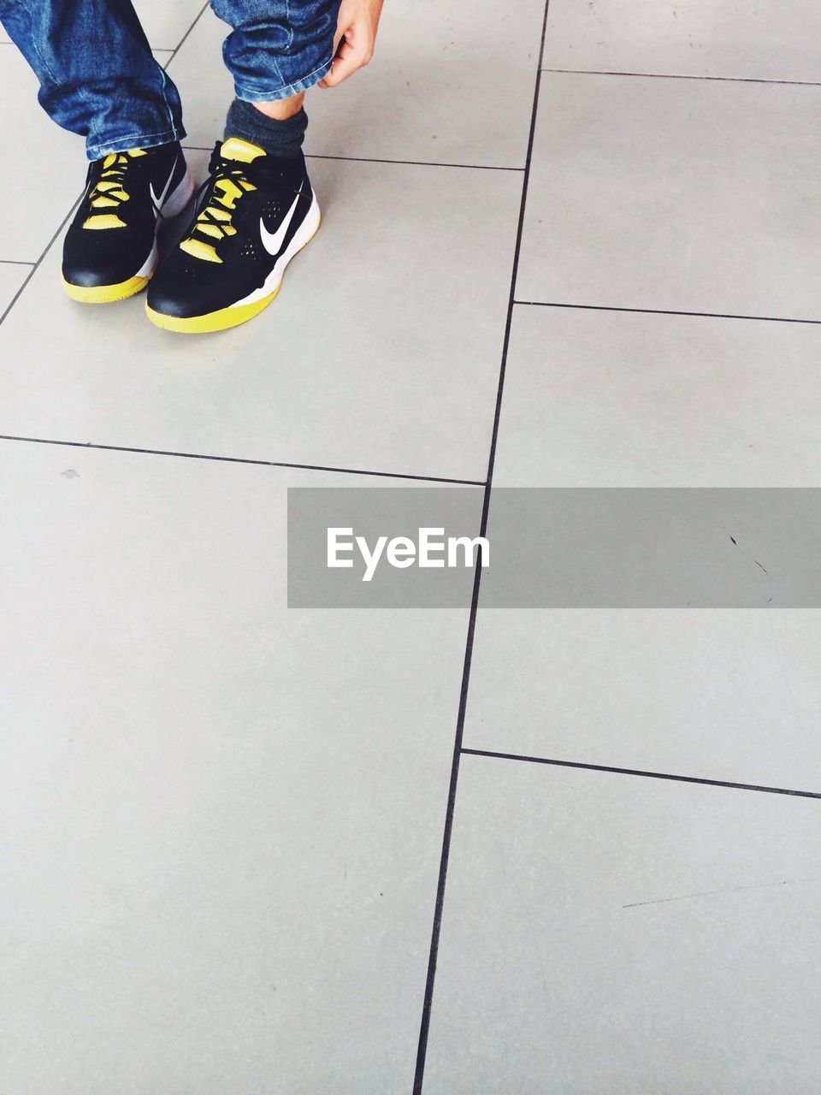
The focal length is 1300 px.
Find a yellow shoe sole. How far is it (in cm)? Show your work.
Location: (220, 313)
Edge pixels: (163, 328), (319, 227)
Size in the image = √((319 − 163)² + (328 − 227)²) = 186 px
Actual size ≈ 23.3 cm
Distance = focal length × actual size ÷ size in the image = 1300 × 23.3 ÷ 186 = 162.8 cm
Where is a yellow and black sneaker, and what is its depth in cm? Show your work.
Location: (235, 239)
Edge pixels: (179, 329), (288, 159)
Size in the image = √((288 − 179)² + (329 − 159)²) = 202 px
Actual size ≈ 26.0 cm
Distance = focal length × actual size ÷ size in the image = 1300 × 26.0 ÷ 202 = 167.3 cm
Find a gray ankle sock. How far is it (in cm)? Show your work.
Location: (266, 129)
Edge pixels: (227, 115), (302, 140)
Size in the image = √((302 − 227)² + (140 − 115)²) = 79 px
Actual size ≈ 10.3 cm
Distance = focal length × actual size ÷ size in the image = 1300 × 10.3 ÷ 79 = 169.5 cm
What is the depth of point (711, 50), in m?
2.064
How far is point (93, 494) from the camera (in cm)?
149.5
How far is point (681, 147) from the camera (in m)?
1.885
